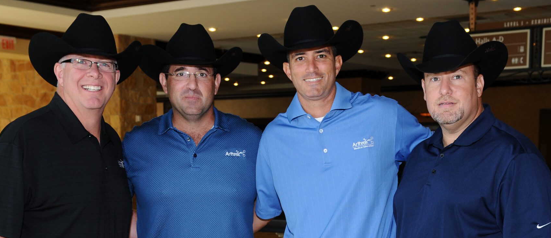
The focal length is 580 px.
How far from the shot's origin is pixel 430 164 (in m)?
2.14

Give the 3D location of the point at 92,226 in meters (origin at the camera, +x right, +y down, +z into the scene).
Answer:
(-0.67, 0.39, 2.12)

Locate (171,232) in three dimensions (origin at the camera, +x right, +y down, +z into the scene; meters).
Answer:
(-0.45, 0.49, 2.49)

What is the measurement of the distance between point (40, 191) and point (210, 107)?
2.96 feet

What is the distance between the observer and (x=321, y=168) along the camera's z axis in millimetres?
2403

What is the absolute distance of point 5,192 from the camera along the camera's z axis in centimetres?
191

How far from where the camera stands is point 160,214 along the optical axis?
251cm

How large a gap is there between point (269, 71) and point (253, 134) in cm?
1323

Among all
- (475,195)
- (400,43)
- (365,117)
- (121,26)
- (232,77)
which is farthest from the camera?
(232,77)

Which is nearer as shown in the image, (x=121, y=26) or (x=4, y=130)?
(x=4, y=130)

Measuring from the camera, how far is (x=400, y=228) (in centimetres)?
222

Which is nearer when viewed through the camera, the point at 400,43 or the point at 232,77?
the point at 400,43

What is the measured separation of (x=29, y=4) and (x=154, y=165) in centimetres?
545

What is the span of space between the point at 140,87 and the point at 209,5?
11.1ft

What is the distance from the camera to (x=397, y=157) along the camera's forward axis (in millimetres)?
2501

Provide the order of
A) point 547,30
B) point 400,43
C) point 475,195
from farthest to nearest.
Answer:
point 400,43, point 547,30, point 475,195

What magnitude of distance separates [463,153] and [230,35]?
24.6 ft

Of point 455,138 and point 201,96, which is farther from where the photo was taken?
point 201,96

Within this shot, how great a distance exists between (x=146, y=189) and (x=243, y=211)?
1.45 ft

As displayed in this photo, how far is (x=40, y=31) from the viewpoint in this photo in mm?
8949

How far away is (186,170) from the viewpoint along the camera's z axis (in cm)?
253

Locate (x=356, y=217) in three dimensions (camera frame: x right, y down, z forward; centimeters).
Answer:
(32, 39, 232)

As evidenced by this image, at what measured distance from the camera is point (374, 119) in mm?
2444
